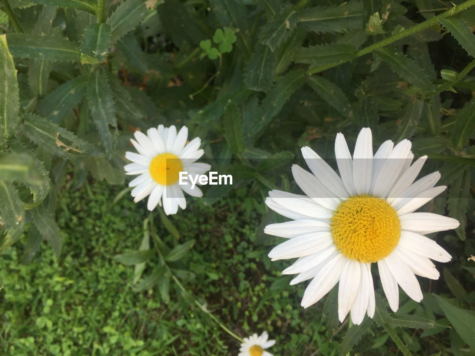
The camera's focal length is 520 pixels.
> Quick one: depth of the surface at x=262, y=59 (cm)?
25.4
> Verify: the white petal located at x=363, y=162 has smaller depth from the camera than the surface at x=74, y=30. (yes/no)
Yes
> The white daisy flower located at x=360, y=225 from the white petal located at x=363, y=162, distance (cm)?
2.4
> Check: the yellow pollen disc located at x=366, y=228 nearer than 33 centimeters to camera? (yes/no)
Yes
